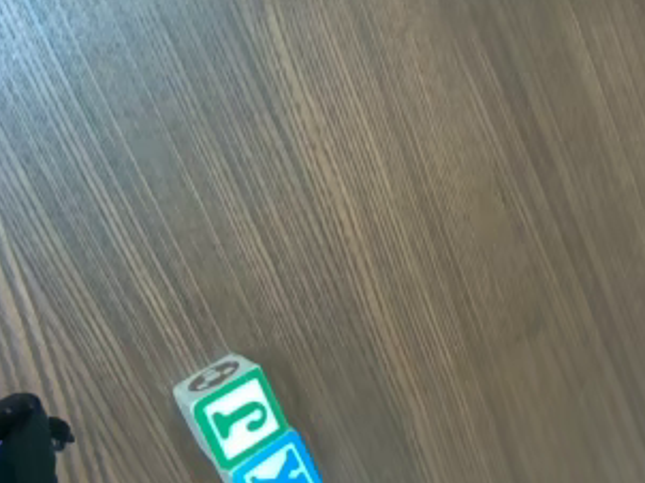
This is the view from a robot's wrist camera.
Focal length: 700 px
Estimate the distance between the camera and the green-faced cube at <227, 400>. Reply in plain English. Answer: The distance between the lens and the green-faced cube at <227, 400> is 10.1 in.
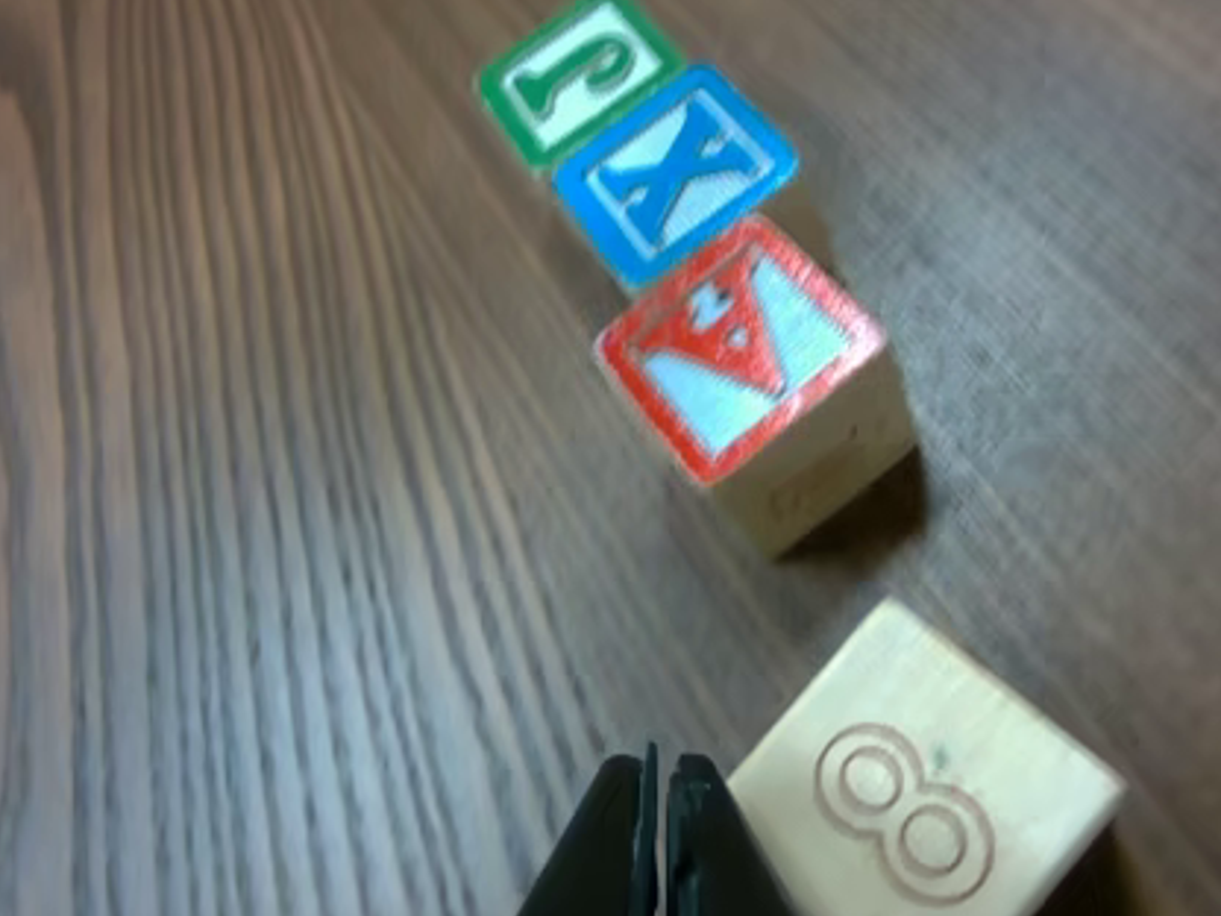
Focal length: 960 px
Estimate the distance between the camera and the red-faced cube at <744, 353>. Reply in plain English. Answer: The distance between the lens and the red-faced cube at <744, 353> is 4.8 in.
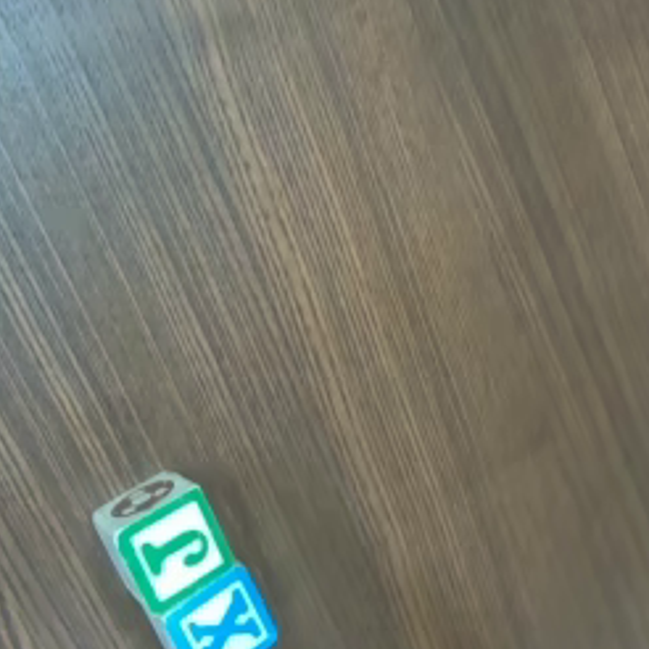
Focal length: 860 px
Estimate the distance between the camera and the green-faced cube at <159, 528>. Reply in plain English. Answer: The distance between the lens and the green-faced cube at <159, 528> is 10.1 in.
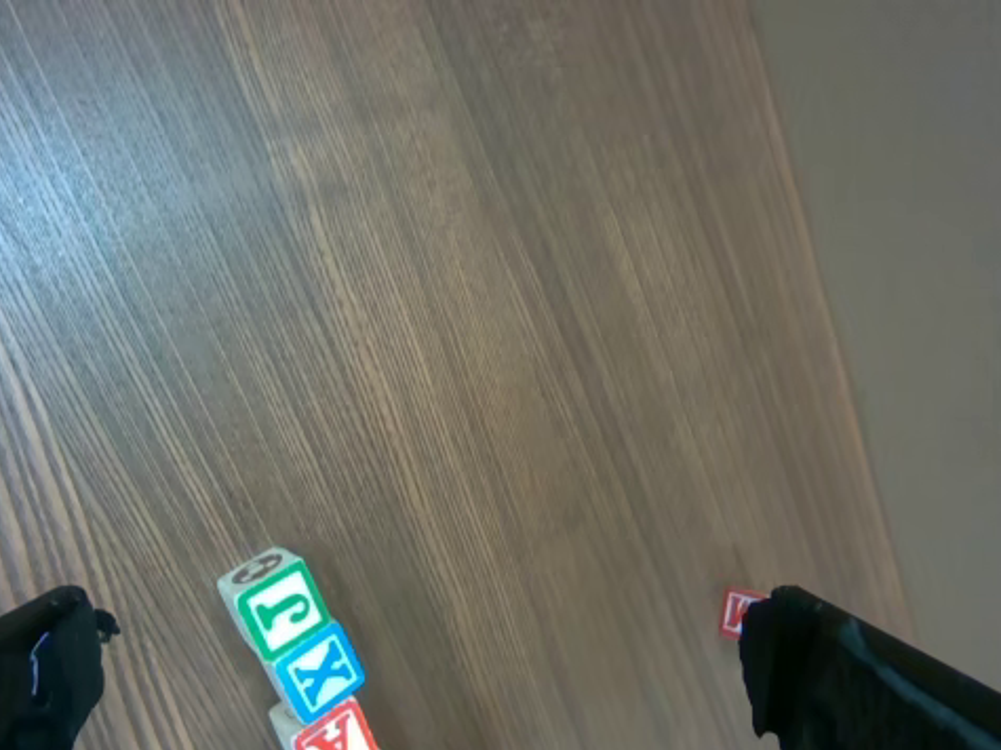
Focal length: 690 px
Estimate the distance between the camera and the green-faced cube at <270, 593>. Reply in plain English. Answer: The distance between the lens and the green-faced cube at <270, 593> is 10.1 in.
